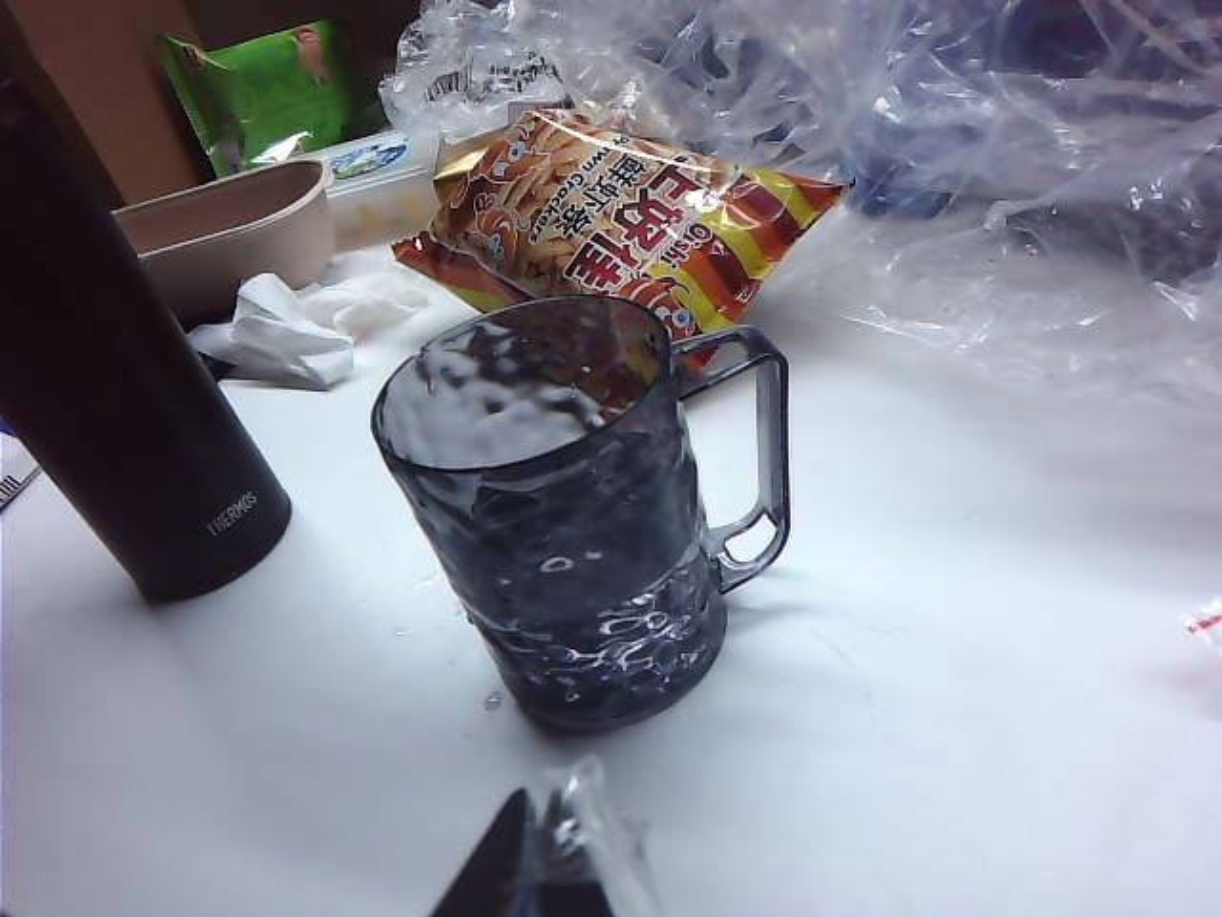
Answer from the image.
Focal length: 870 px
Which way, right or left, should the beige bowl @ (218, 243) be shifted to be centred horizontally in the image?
Right
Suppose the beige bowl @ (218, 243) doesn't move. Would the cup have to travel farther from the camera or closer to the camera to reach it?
Farther
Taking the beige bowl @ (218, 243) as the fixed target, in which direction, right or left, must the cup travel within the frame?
Left
